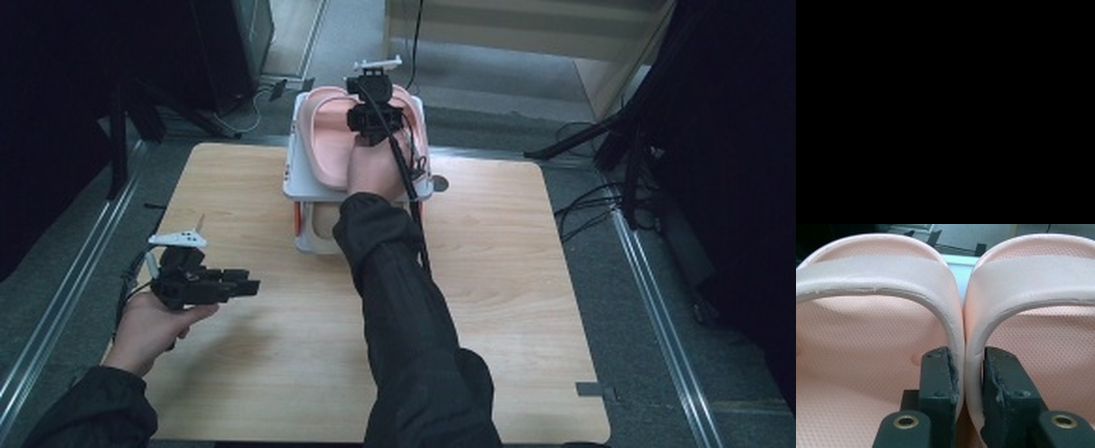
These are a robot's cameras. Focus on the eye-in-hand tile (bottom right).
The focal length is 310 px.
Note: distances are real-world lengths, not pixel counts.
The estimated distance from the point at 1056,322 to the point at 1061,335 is 8 mm.
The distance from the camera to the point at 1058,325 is 176 mm.
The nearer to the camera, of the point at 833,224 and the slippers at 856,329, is the slippers at 856,329.
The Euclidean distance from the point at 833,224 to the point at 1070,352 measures 1248 mm.
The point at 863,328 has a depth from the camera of 191 mm.
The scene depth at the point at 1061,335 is 176 mm.
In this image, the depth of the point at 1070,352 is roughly 174 mm.
